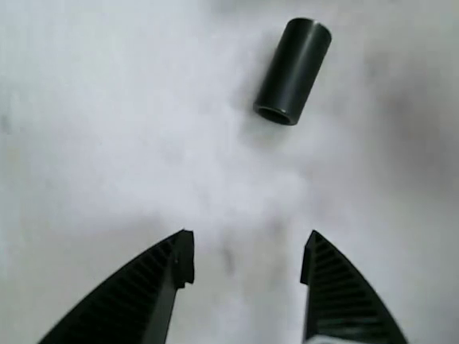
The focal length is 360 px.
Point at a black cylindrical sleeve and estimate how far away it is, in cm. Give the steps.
Pixel: (292, 71)
Edge pixels: (271, 62), (314, 80)
Size in the image = √((314 - 271)² + (80 - 62)²) = 47 px
True size ≈ 1.7 cm
Distance from the camera = focal length · true size / size in the image = 360 · 1.7 / 47 = 13.0 cm
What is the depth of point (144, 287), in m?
0.100
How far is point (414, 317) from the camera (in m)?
0.128
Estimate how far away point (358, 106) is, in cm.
14.0
